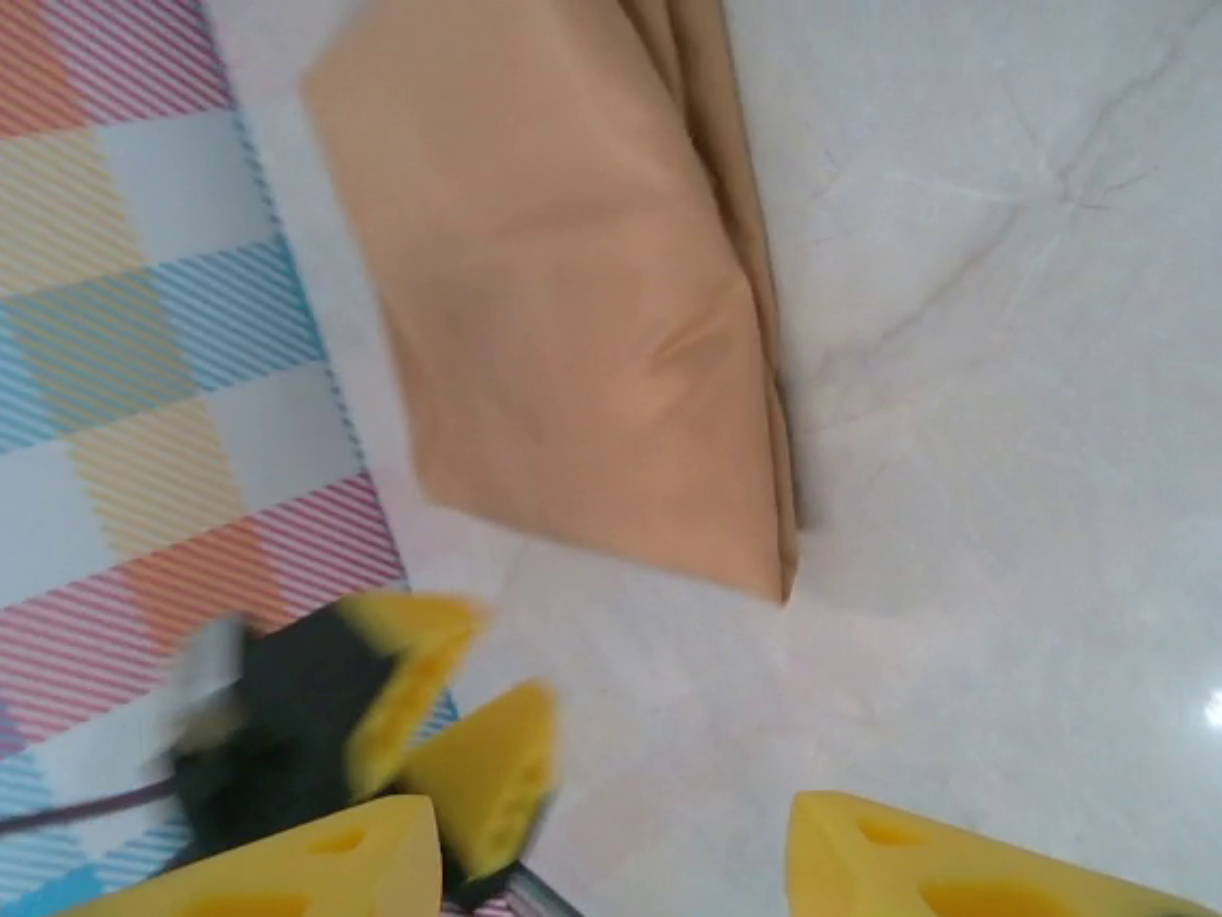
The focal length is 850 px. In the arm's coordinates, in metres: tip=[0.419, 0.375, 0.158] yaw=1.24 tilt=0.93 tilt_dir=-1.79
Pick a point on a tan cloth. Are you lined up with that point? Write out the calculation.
Tan cloth: pixel (542, 170)
Where the gripper would land, going straight down: (1170, 467)
Offset right in the image ≈ -0.175 m
Offset up in the image ≈ 0.037 m
Image right, in the arm's axes = (cos(yaw), sin(yaw)) = (cos(1.24), sin(1.24)) = (0.325, 0.946)
Image up, in the arm's axes = (-sin(yaw), cos(yaw)) = (-0.946, 0.325)
Move = offset right · image right + offset up · image up = -0.175 · (0.325, 0.946) + 0.037 · (-0.946, 0.325) = (-0.092, -0.154) m
New position = tip + move = (0.419, 0.375) + (-0.092, -0.154) = (0.327, 0.221) m
Distance to move = √((-0.092)² + (-0.154)²) = 0.179 m
Lined up (within 0.02 m)? 0.179 ≥ 0.02, so no
